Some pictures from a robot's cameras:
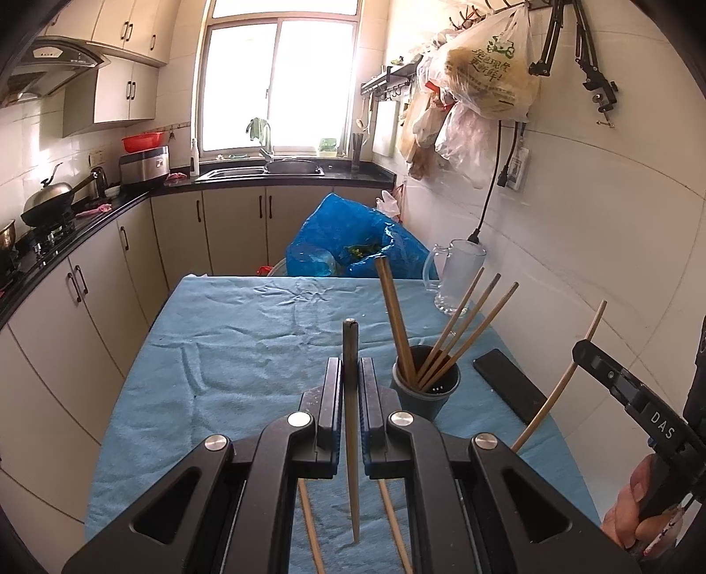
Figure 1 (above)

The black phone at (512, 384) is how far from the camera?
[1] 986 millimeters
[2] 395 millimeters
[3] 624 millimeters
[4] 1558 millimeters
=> 2
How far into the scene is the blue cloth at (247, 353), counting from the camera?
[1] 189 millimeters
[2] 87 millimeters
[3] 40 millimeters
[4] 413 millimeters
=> 4
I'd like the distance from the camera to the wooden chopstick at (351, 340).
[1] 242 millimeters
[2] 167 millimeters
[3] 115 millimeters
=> 3
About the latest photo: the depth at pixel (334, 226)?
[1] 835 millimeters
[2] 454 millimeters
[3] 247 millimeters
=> 1
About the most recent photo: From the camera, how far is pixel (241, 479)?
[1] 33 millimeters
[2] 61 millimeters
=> 2
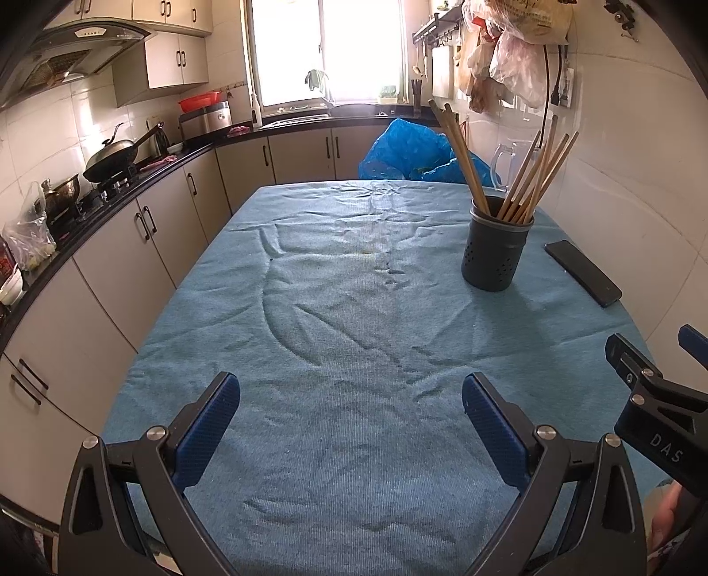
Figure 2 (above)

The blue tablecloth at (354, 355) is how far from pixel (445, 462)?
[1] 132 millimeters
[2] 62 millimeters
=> 1
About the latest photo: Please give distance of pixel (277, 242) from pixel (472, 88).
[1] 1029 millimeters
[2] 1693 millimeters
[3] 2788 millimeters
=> 1
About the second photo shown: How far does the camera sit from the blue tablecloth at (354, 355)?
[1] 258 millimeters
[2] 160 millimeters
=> 1
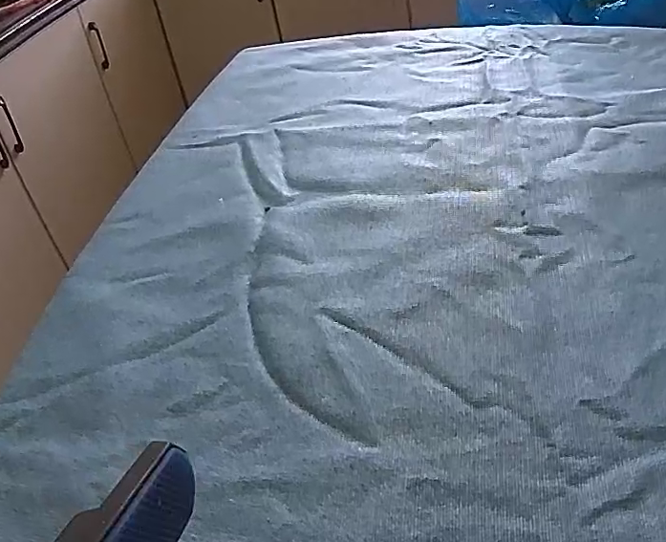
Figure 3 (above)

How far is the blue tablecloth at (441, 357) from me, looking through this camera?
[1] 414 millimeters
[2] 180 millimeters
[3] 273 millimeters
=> 3
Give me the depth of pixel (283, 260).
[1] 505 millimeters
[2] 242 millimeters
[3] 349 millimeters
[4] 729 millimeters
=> 3
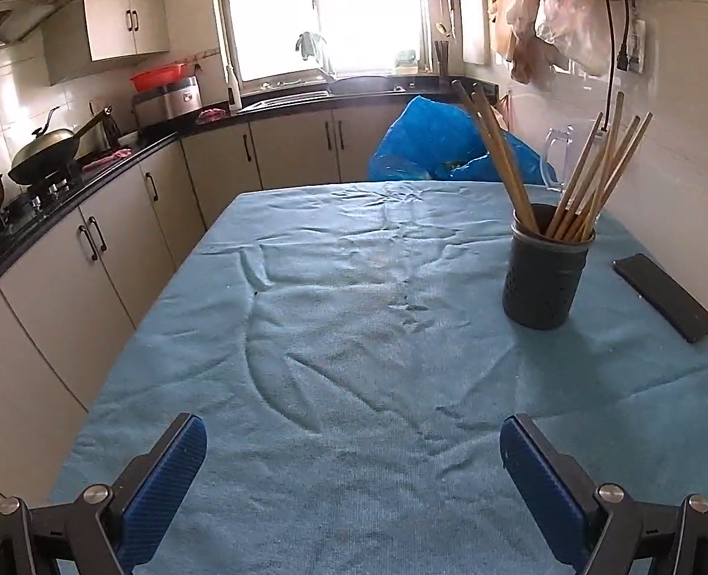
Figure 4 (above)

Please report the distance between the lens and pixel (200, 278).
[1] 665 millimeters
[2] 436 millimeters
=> 2
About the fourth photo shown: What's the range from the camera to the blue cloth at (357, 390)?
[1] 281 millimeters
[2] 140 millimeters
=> 1
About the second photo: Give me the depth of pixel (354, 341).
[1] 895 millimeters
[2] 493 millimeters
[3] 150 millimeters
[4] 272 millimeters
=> 4
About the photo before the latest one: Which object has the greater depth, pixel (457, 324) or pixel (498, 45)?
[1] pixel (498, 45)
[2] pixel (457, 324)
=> 1
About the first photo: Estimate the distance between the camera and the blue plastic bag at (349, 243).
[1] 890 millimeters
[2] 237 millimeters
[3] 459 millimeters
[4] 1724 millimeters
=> 1
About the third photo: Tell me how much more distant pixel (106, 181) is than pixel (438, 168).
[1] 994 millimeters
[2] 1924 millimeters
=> 1
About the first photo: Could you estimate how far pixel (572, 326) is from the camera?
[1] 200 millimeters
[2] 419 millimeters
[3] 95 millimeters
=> 2
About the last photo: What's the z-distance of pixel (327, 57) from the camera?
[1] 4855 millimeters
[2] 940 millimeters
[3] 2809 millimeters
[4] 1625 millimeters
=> 4
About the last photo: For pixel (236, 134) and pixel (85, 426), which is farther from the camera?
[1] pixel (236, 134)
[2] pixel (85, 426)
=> 1
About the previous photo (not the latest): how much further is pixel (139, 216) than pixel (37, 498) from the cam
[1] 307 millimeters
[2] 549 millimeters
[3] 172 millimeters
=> 3
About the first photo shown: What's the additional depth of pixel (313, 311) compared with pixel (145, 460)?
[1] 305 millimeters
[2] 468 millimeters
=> 1
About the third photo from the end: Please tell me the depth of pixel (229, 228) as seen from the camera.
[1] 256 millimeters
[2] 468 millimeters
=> 2
